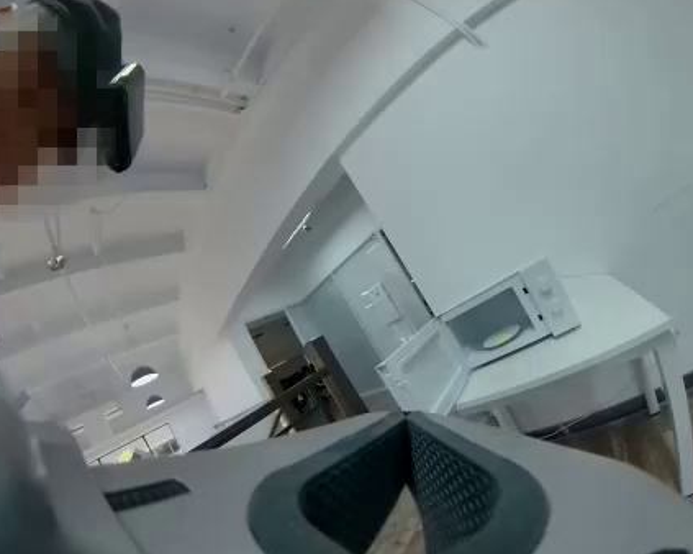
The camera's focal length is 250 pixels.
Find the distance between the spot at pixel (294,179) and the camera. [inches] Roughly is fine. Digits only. 73
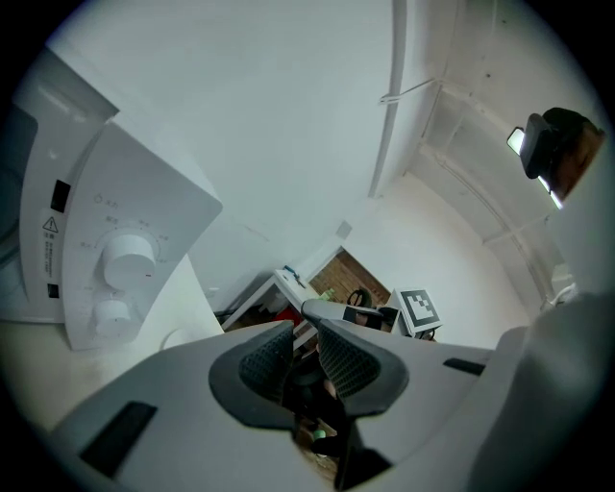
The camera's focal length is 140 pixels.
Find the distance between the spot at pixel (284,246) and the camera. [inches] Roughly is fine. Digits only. 46
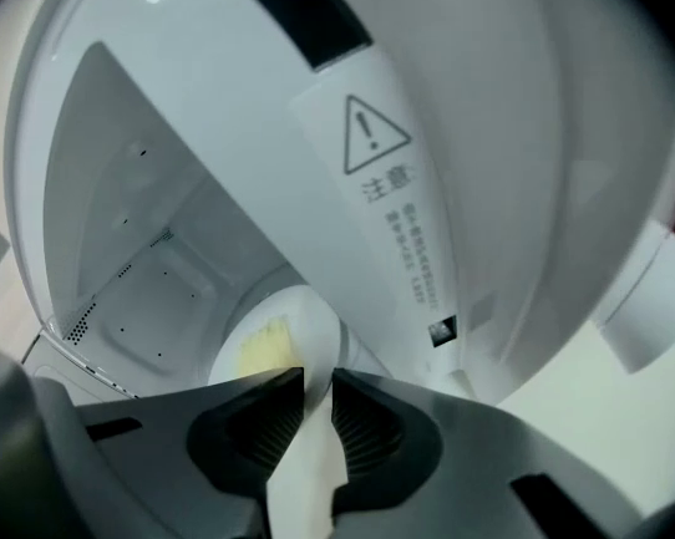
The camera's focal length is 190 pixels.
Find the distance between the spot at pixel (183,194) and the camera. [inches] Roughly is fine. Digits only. 9
